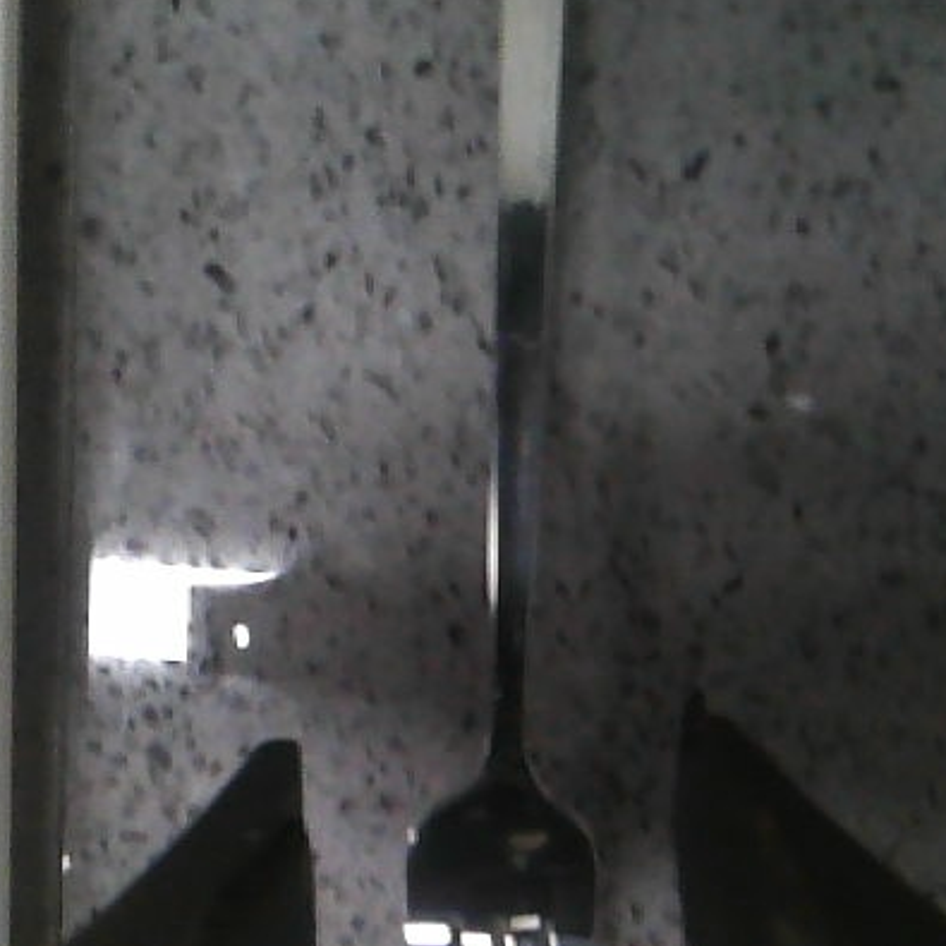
[request] From the jaws, how far left or right is the fork handle at (530, 252), in millimeters? Reply in plain English.
[reply] Just about 4 mm to the right.
[request] How much more forward travel do the fingers need to be level with the fork handle at (530, 252), in millimeters? Reply in plain English.
[reply] Still 51 mm.
[request] For the gripper to line up with the fork handle at (530, 252), what vertical move in the gripper's frame is needed, in millimeters? Reply in plain English.
[reply] A correction of 47 mm up.
